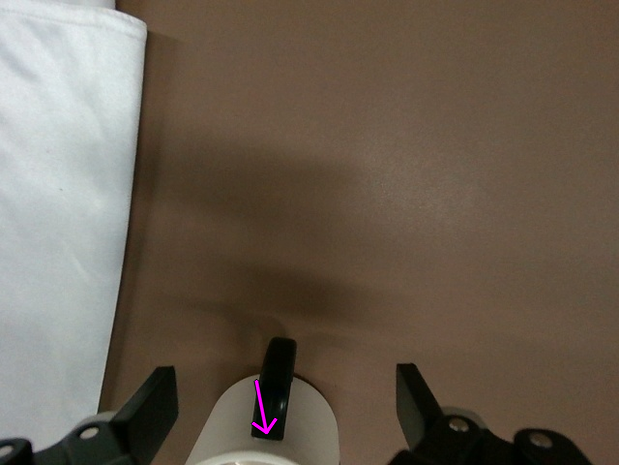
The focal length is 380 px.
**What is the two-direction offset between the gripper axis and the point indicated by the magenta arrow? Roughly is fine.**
Left: 1 cm, down: 4 cm.

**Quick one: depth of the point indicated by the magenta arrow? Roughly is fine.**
Approximately 18 cm.

